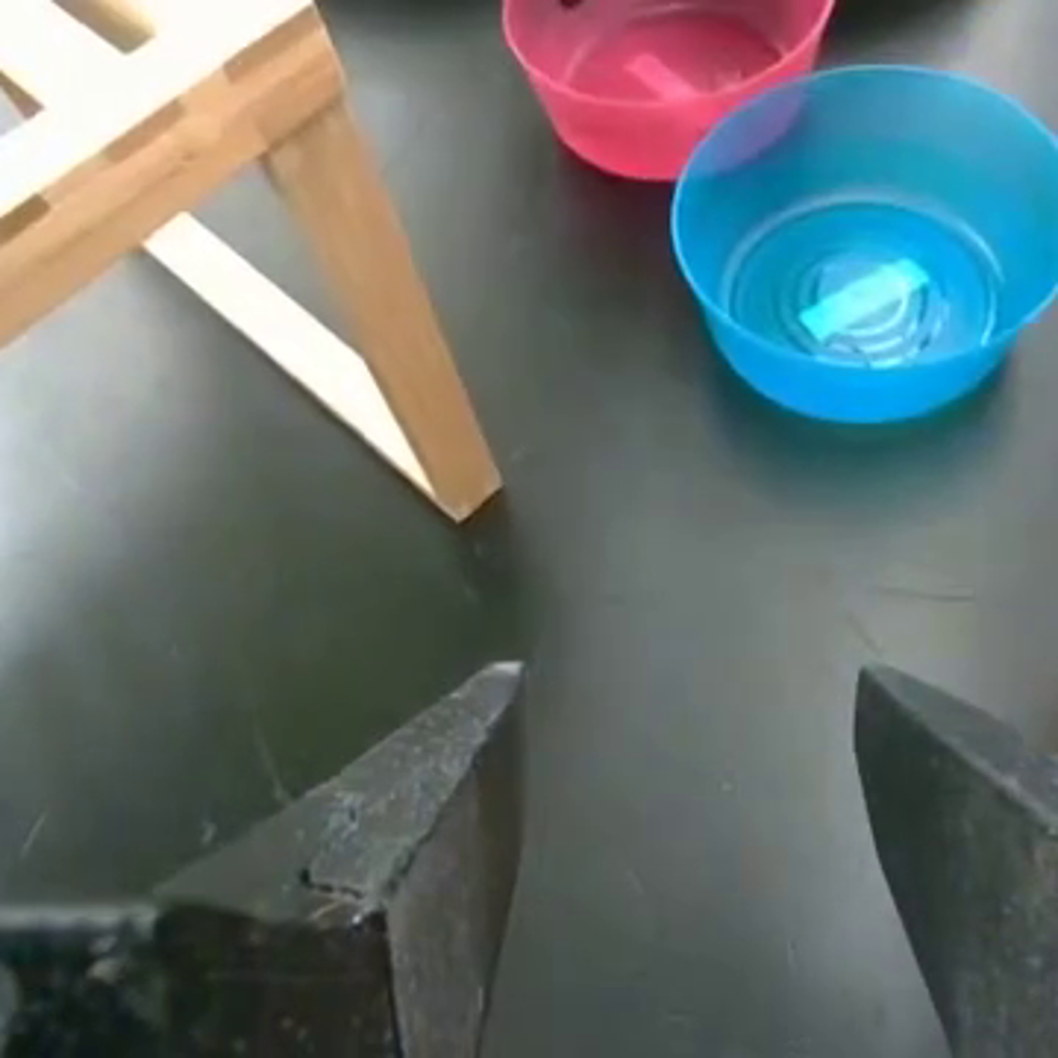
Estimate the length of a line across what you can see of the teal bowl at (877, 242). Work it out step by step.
True span ≈ 11.9 cm
Edges: (743, 377), (990, 89)
Apparent span = √((990 - 743)² + (377 - 89)²) = 379 px
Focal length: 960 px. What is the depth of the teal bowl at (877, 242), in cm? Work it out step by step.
Depth = focal length × true span / apparent span = 960 × 11.9 / 379 = 30.1 cm
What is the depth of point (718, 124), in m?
0.300
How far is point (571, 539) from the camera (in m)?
0.296
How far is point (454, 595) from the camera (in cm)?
29.4
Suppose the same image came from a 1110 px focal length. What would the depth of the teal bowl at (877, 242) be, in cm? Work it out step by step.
Depth = focal length × true span / apparent span = 1110 × 11.9 / 379 = 34.9 cm
